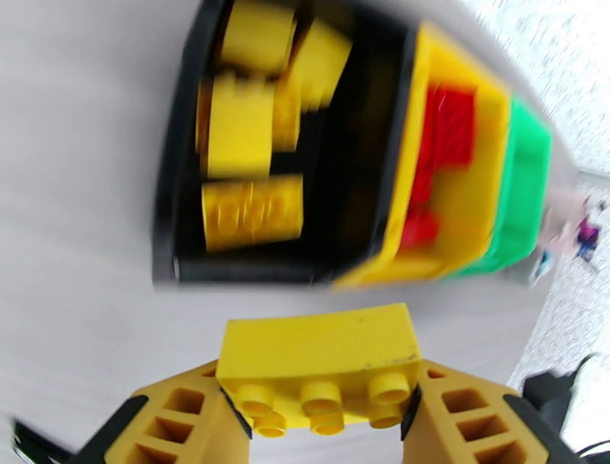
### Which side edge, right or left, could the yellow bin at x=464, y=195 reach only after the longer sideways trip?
left

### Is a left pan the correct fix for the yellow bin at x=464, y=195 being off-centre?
no

